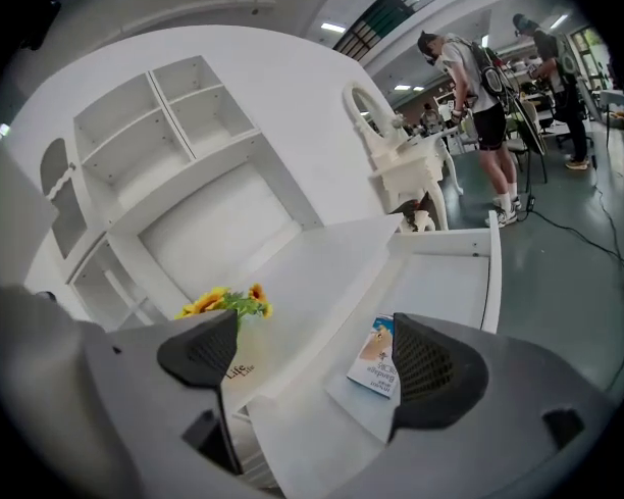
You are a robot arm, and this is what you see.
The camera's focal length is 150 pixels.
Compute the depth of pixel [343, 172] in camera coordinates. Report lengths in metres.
1.010 metres
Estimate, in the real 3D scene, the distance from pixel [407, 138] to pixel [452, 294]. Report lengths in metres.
1.910 metres
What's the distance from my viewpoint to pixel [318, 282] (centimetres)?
37.8 centimetres
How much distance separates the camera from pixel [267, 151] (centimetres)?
59.4 centimetres
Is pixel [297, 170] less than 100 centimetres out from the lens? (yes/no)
yes
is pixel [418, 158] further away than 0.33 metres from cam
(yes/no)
yes
